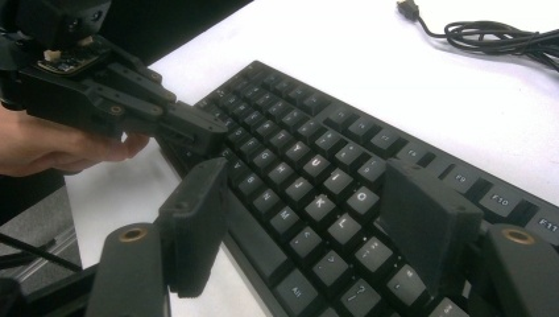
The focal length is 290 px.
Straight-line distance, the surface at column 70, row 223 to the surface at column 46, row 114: 131.9 centimetres.
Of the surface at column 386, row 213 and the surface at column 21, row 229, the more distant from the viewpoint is the surface at column 21, row 229.
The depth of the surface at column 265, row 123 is 22.1 centimetres.
